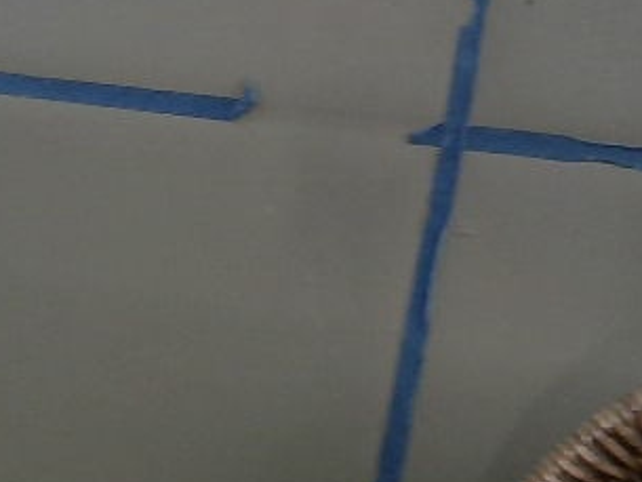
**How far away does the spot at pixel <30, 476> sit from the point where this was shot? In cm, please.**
41.3

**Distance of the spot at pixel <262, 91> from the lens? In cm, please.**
40.7

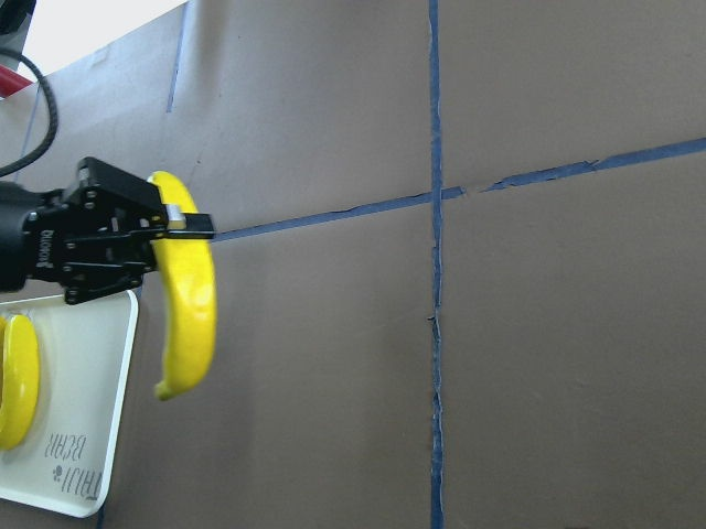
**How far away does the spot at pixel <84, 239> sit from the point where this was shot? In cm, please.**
32.4

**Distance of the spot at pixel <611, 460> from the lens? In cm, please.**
33.7

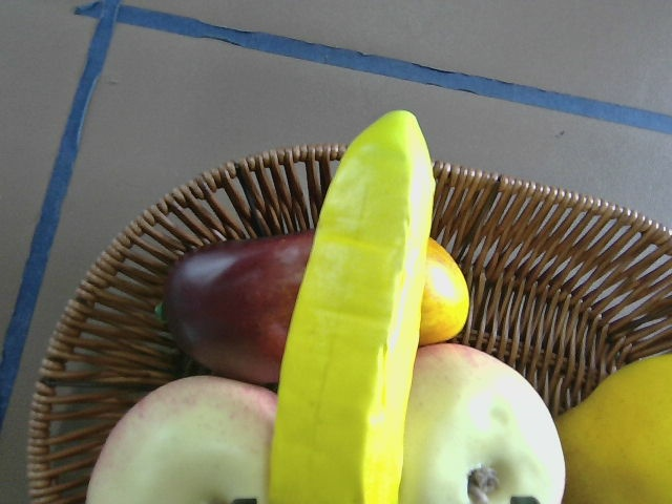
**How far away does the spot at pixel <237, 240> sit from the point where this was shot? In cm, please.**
19.0

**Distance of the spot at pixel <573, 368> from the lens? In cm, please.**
23.0

